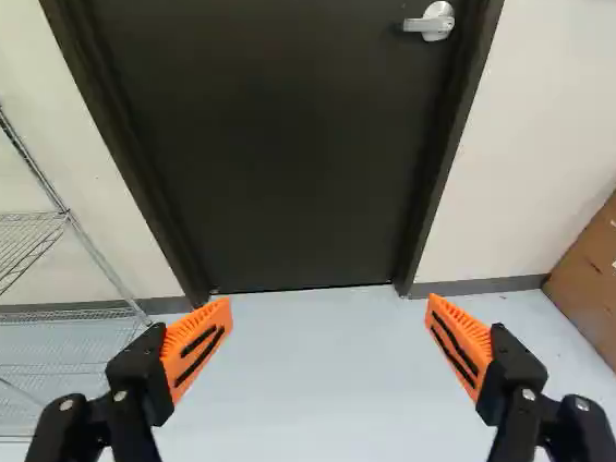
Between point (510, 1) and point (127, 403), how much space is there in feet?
2.99

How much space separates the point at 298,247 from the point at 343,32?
71.0cm

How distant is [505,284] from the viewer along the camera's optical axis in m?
1.15

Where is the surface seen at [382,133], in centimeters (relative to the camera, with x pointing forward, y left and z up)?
(80.0, -22.9, 30.0)

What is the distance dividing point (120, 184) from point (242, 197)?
0.35 meters

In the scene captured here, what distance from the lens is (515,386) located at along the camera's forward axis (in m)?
0.10

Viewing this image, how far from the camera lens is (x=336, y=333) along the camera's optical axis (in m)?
1.12

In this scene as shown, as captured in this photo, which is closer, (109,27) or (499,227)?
(109,27)

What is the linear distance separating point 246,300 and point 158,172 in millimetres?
709

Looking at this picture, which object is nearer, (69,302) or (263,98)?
(263,98)

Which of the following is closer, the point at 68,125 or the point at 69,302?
the point at 68,125

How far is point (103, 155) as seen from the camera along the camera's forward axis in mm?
765

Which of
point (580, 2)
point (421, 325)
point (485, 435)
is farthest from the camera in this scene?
point (421, 325)

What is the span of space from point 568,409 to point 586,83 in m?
0.98

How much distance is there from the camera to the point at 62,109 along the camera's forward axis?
0.69 m

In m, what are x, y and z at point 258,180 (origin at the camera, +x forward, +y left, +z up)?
(0.885, 0.162, 0.167)

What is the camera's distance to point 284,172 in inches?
34.25

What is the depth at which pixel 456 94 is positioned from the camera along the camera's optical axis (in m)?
0.68

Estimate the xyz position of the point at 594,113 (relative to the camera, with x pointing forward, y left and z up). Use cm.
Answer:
(69.7, -83.9, 34.5)

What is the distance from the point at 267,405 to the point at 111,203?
865 mm

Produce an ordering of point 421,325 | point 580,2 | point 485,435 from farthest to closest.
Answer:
point 421,325
point 485,435
point 580,2

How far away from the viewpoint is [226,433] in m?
0.88

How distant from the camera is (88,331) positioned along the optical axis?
117.7cm
